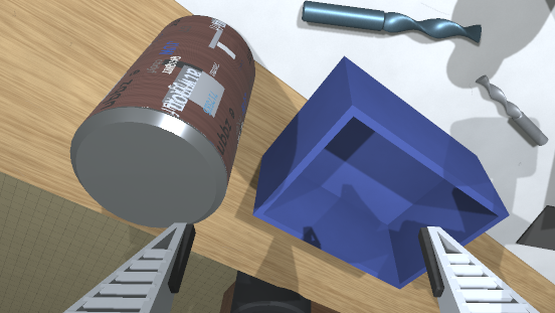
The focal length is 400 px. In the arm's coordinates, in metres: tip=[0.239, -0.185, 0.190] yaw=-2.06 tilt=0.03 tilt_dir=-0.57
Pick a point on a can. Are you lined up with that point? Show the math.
Can: pixel (169, 127)
Going straight down, the gripper lands at: (309, 47)
Gap right in the picture: about -0.054 m
Gap up in the picture: about 0.013 m, after correcting for the viewing angle (in raw pixels, the point is below the landing spot)
Picture right, in the arm's axes = (cos(yaw), sin(yaw)) = (cos(-2.06), sin(-2.06)) = (-0.470, -0.883)
Picture up, in the arm's axes = (-sin(yaw), cos(yaw)) = (0.883, -0.470)
Move = gap right * picture right + gap up * picture up = -0.054 * (-0.470, -0.883) + 0.013 * (0.883, -0.470) = (0.037, 0.042) m
Target = tip + move = (0.239, -0.185) + (0.037, 0.042) = (0.276, -0.143) m
Distance to move = sqrt(0.037^2 + 0.042^2) = 0.056 m
Lined up (within 0.02 m)? 0.056 >= 0.02, so no
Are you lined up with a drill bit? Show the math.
Drill bit: pixel (384, 21)
Going straight down, the gripper lands at: (309, 47)
Gap right in the picture: about 0.045 m
Gap up in the picture: about 0.020 m
Picture right, in the arm's axes = (cos(yaw), sin(yaw)) = (cos(-2.06), sin(-2.06)) = (-0.470, -0.883)
Picture up, in the arm's axes = (-sin(yaw), cos(yaw)) = (0.883, -0.470)
Move = gap right * picture right + gap up * picture up = 0.045 * (-0.470, -0.883) + 0.020 * (0.883, -0.470) = (-0.003, -0.049) m
Target = tip + move = (0.239, -0.185) + (-0.003, -0.049) = (0.236, -0.234) m
Distance to move = sqrt((-0.003)^2 + (-0.049)^2) = 0.049 m
Lined up (within 0.02 m)? 0.049 >= 0.02, so no
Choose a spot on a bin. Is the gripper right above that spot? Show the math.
Bin: pixel (372, 178)
Going straight down, the gripper lands at: (309, 47)
Gap right in the picture: about 0.053 m
Gap up in the picture: about -0.106 m
Picture right, in the arm's axes = (cos(yaw), sin(yaw)) = (cos(-2.06), sin(-2.06)) = (-0.470, -0.883)
Picture up, in the arm's axes = (-sin(yaw), cos(yaw)) = (0.883, -0.470)
Move = gap right * picture right + gap up * picture up = 0.053 * (-0.470, -0.883) + (-0.106) * (0.883, -0.470) = (-0.119, 0.003) m
Target = tip + move = (0.239, -0.185) + (-0.119, 0.003) = (0.120, -0.182) m
Distance to move = sqrt((-0.119)^2 + 0.003^2) = 0.119 m
Lined up (within 0.02 m)? 0.119 >= 0.02, so no
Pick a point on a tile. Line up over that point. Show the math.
Tile: pixel (550, 230)
Going straight down, the gripper lands at: (309, 47)
Gap right in the picture: about 0.220 m
Gap up in the picture: about -0.164 m
Picture right, in the arm's axes = (cos(yaw), sin(yaw)) = (cos(-2.06), sin(-2.06)) = (-0.470, -0.883)
Picture up, in the arm's axes = (-sin(yaw), cos(yaw)) = (0.883, -0.470)
Move = gap right * picture right + gap up * picture up = 0.220 * (-0.470, -0.883) + (-0.164) * (0.883, -0.470) = (-0.248, -0.117) m
Target = tip + move = (0.239, -0.185) + (-0.248, -0.117) = (-0.009, -0.302) m
Distance to move = sqrt((-0.248)^2 + (-0.117)^2) = 0.274 m
Already lined up (within 0.02 m)? 0.274 >= 0.02, so no
